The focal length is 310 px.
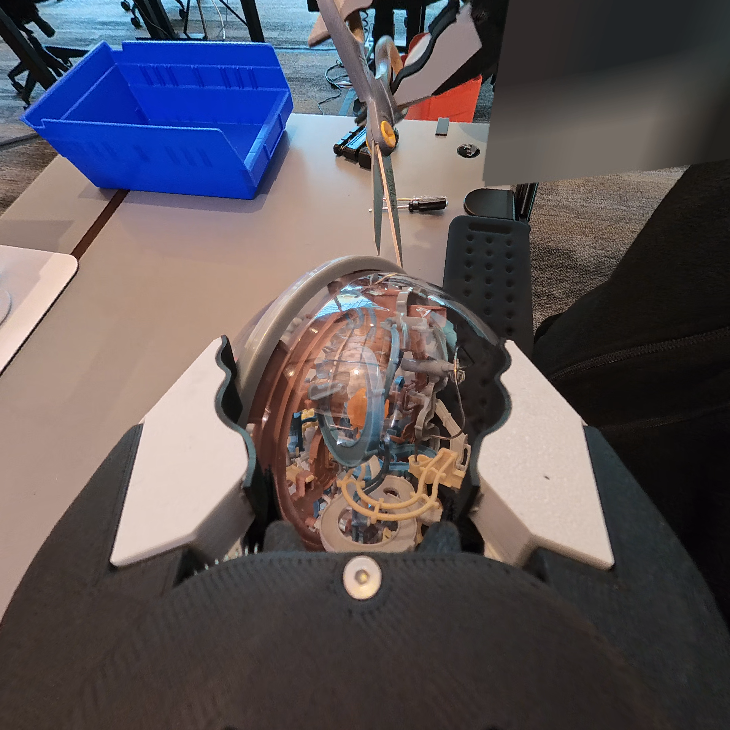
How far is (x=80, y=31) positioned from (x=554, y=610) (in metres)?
4.412

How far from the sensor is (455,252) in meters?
0.376

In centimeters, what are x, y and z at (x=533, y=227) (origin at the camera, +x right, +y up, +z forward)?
(78.4, 63.7, 142.4)

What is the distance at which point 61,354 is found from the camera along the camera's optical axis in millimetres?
364

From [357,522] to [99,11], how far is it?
15.243ft

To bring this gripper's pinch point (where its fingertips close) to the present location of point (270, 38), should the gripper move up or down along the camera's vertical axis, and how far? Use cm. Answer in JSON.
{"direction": "up", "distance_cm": 246.7}

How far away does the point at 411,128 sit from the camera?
51.6 centimetres

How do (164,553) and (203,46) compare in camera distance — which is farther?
(203,46)

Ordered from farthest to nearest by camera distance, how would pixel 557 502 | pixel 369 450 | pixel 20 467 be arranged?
1. pixel 20 467
2. pixel 369 450
3. pixel 557 502

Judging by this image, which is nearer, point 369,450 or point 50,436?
point 369,450

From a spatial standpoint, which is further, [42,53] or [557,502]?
[42,53]

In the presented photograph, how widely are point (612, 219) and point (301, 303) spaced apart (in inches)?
73.18

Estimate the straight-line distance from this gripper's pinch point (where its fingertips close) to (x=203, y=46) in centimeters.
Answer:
60.9

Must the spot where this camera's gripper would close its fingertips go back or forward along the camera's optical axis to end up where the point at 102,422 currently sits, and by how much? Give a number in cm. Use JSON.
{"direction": "forward", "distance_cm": 17.4}

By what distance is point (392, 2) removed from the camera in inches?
52.20

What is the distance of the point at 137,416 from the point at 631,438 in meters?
0.439

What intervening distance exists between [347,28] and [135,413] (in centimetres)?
37.8

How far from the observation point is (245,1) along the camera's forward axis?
106.3 centimetres

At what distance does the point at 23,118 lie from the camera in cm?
39.6

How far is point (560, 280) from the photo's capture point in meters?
1.299

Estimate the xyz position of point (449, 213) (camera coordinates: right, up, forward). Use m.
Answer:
(0.119, 0.212, 0.430)

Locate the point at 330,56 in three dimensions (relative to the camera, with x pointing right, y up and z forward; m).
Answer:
(-0.248, 2.194, 2.180)

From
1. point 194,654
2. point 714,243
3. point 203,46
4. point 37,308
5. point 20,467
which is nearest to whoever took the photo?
point 194,654

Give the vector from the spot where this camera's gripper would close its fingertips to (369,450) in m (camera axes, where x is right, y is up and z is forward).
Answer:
(0.002, -0.053, -0.016)

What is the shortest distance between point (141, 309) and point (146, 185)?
225 millimetres

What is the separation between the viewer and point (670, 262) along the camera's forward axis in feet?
0.625

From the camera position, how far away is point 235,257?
0.415m
